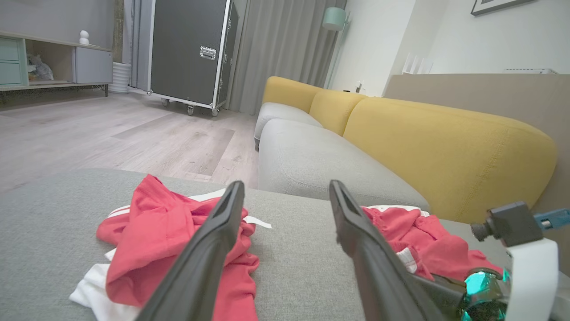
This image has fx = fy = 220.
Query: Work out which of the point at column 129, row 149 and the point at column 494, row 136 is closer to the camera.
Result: point at column 494, row 136
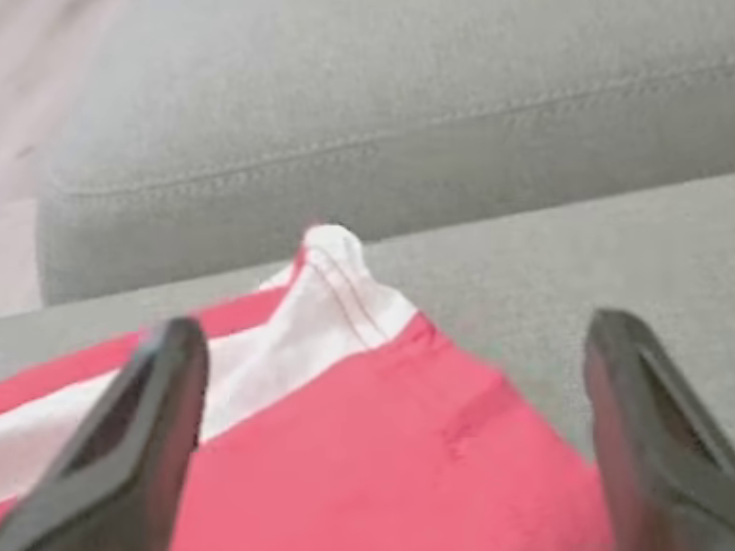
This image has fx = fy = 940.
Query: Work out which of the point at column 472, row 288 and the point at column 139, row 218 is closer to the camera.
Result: point at column 472, row 288
